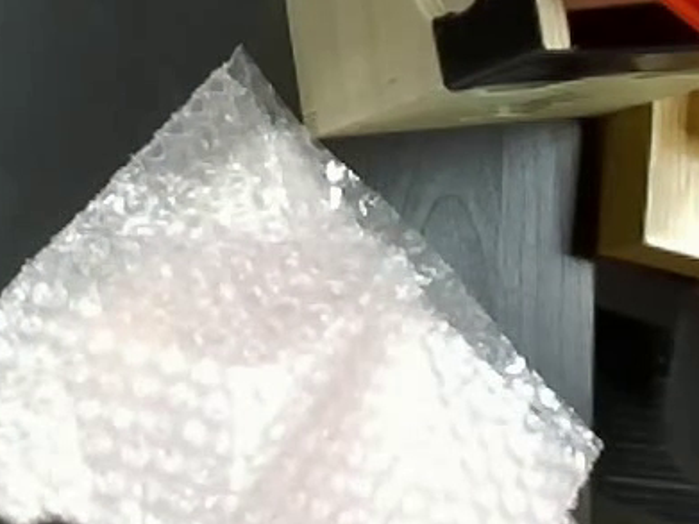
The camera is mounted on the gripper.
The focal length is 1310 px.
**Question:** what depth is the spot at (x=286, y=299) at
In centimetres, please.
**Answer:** 48.1 cm

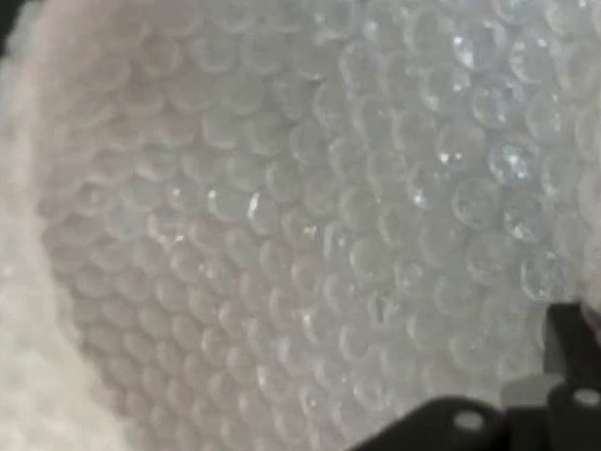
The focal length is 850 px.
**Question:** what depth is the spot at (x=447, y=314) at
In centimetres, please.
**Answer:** 17.5 cm

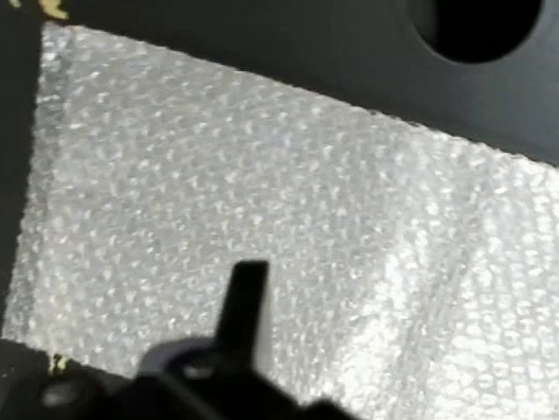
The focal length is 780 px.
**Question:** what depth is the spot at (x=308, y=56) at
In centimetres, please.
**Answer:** 44.1 cm

